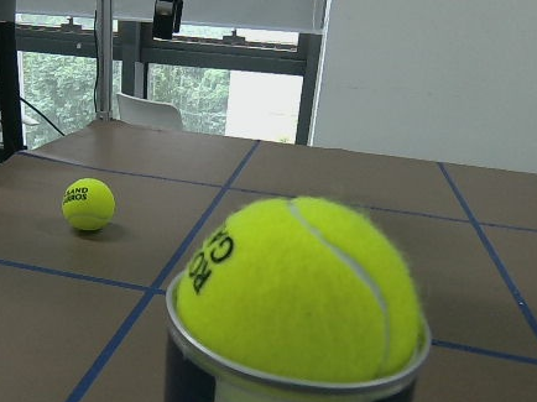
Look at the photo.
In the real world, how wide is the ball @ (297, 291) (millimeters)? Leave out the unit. 64
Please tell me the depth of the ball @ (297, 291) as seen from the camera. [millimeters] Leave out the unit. 140
